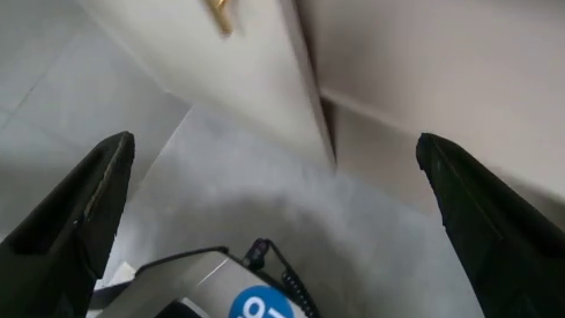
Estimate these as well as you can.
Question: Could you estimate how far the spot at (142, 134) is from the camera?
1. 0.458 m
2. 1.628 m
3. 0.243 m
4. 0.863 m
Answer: 4

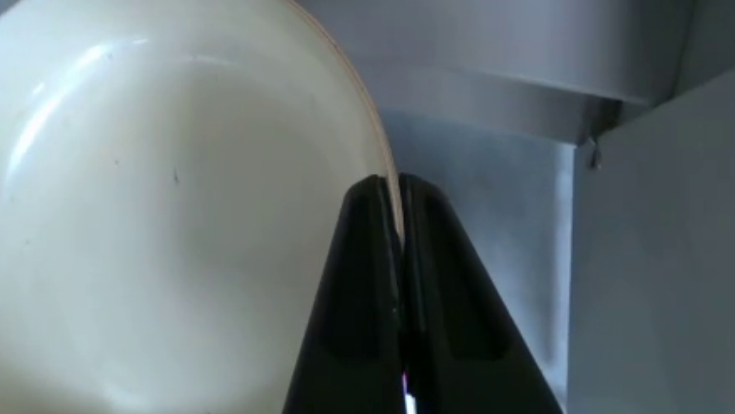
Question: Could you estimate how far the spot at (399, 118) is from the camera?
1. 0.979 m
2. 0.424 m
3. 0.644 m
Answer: 1

